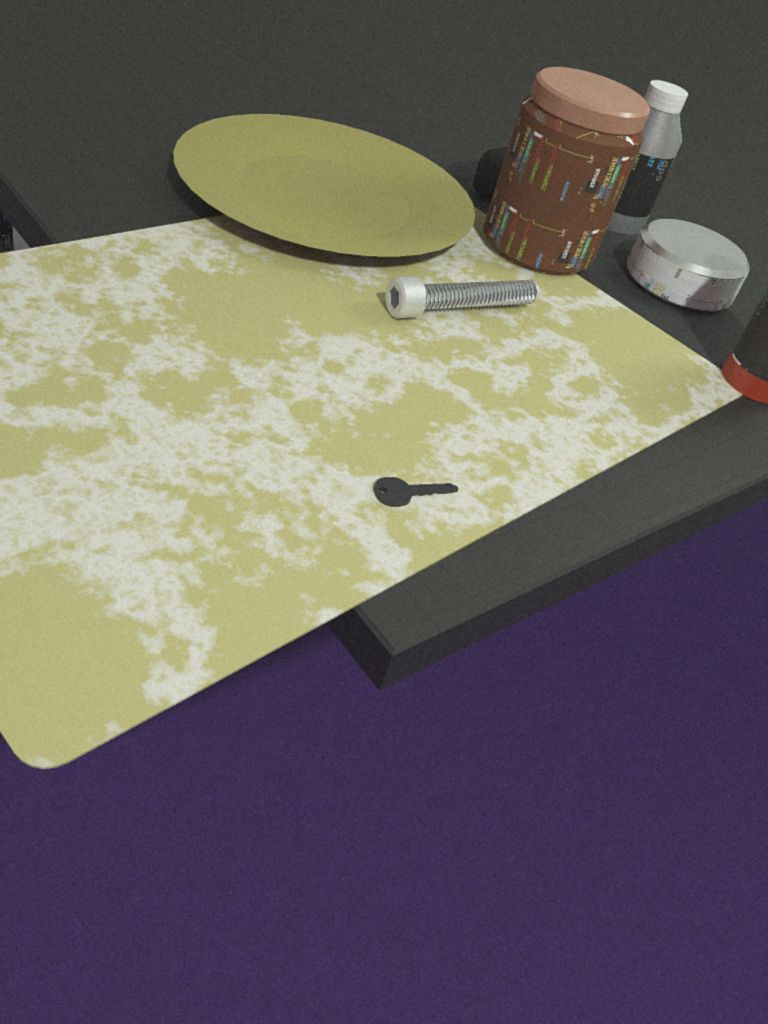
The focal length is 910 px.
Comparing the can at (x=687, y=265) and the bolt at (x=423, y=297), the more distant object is the can.
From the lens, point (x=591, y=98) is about 23.3 in away.
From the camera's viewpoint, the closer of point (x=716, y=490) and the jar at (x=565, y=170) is point (x=716, y=490).
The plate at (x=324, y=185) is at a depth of 26.6 in.
